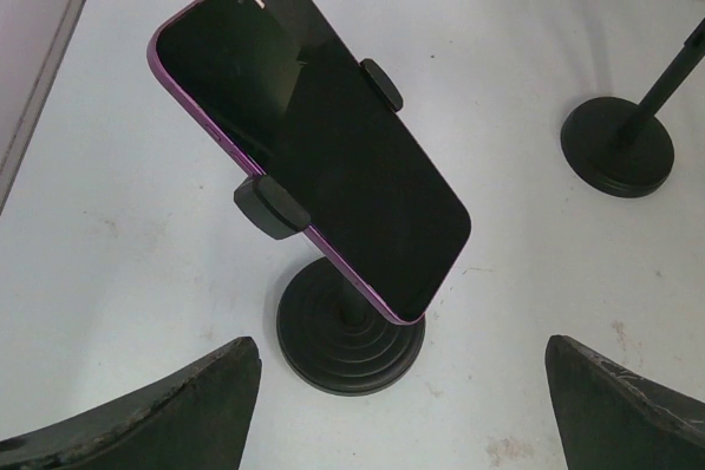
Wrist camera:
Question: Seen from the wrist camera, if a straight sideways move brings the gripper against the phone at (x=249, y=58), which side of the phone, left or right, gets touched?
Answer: right

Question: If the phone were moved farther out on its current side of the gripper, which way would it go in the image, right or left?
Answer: left

